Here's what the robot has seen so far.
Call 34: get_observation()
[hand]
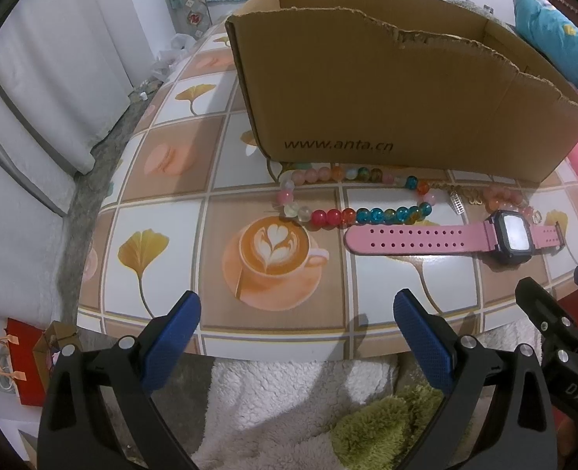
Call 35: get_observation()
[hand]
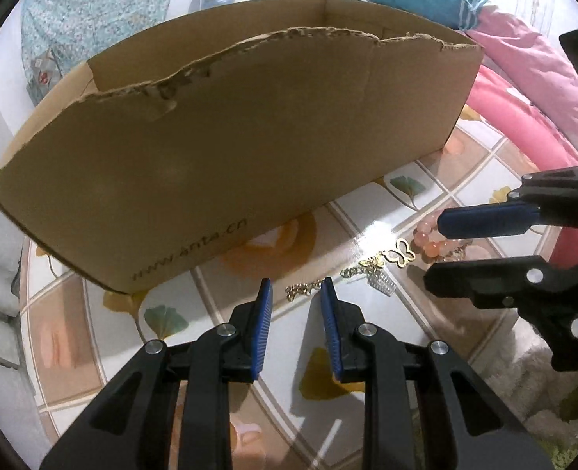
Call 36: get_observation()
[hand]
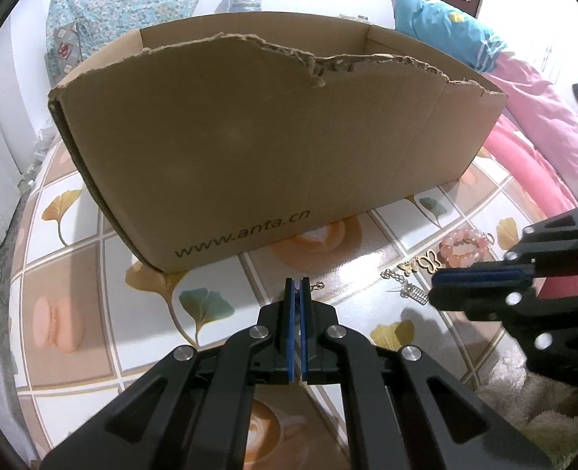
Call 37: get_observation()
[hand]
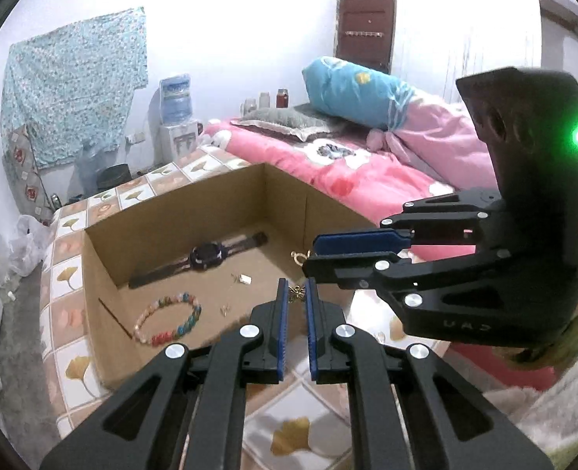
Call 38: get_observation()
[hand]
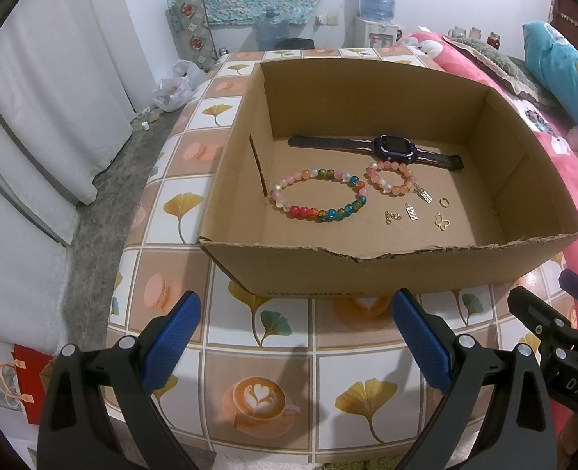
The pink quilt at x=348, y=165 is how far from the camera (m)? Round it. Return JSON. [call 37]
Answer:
{"answer_m": 0.53}
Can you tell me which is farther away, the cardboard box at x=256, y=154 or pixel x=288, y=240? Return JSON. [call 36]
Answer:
{"answer": "pixel x=288, y=240"}
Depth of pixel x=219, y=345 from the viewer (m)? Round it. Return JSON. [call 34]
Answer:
{"answer_m": 0.12}
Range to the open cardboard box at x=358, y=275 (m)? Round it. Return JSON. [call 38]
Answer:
{"answer_m": 0.13}
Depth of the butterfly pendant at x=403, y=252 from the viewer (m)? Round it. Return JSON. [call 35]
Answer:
{"answer_m": 0.14}
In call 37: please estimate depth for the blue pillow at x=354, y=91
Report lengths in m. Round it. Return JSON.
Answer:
{"answer_m": 0.72}
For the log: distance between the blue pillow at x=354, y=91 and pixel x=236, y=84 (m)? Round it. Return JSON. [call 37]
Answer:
{"answer_m": 1.60}
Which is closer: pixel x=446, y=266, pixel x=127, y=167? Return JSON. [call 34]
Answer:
{"answer": "pixel x=446, y=266"}
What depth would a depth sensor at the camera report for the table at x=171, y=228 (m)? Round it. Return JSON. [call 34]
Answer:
{"answer_m": 0.15}
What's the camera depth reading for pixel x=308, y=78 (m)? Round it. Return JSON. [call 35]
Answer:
{"answer_m": 0.07}
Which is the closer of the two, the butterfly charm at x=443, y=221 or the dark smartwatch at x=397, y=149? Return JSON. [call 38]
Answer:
{"answer": "butterfly charm"}
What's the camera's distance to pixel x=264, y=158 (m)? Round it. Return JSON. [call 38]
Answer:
{"answer_m": 0.24}
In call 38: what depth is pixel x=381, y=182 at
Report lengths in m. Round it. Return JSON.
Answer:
{"answer_m": 0.24}
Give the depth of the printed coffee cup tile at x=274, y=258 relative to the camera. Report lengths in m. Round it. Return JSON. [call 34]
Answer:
{"answer_m": 0.14}
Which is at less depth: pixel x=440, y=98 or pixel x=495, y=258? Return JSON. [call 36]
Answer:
{"answer": "pixel x=440, y=98"}
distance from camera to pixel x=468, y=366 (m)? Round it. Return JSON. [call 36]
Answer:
{"answer_m": 0.11}
